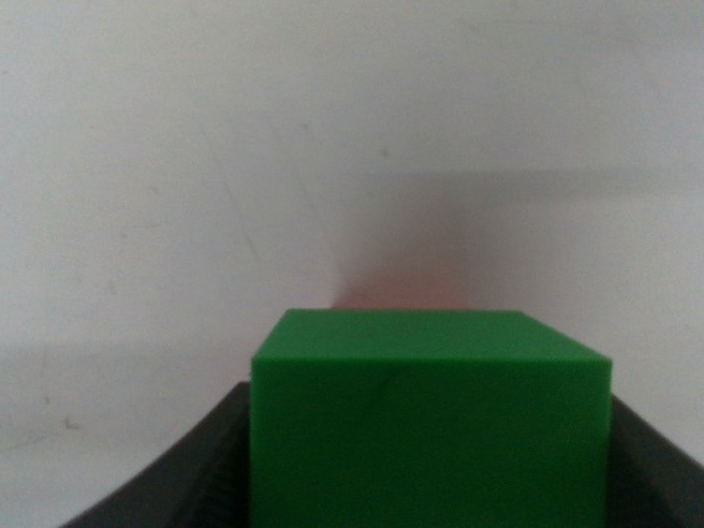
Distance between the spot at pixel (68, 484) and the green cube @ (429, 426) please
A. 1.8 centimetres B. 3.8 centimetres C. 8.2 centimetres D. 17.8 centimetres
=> D.
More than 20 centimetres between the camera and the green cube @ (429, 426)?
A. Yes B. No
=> B.
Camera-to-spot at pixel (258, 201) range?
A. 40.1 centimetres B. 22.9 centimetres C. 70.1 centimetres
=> B.
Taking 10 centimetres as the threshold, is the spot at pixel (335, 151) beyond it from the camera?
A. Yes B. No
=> A.
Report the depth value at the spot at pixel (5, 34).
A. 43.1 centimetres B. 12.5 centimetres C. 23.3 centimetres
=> C.
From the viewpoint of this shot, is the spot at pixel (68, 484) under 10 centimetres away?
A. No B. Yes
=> A.
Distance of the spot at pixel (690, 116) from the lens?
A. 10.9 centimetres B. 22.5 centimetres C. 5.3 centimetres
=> B.
